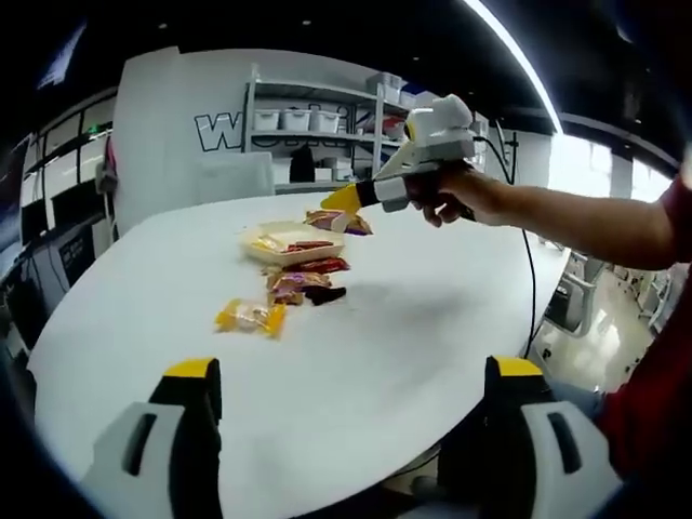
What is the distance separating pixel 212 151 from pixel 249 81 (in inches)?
37.88

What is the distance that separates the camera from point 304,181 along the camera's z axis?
2424mm

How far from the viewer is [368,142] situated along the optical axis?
267.0 cm

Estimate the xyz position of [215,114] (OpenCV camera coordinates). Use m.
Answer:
(-1.504, -1.638, 1.835)

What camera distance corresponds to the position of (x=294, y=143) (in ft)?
8.043

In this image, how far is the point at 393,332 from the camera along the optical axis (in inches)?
9.18

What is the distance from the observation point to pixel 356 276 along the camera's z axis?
0.348 metres

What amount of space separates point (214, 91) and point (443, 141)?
2.840 metres

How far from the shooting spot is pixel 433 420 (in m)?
0.135

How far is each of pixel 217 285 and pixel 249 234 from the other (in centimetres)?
16.7

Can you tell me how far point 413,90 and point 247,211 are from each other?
3714 mm

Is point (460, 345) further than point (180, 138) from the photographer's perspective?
No

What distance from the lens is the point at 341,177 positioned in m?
2.561

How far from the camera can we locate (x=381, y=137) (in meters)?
2.333

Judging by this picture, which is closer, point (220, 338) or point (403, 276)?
point (220, 338)

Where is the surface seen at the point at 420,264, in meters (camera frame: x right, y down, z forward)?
(0.126, 0.007, 0.400)

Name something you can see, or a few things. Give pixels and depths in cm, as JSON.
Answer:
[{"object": "yellow pack", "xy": [250, 316], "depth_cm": 21.9}, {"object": "bar", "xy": [342, 222], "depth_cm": 26.4}, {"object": "cream container", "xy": [279, 231], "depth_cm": 49.0}]
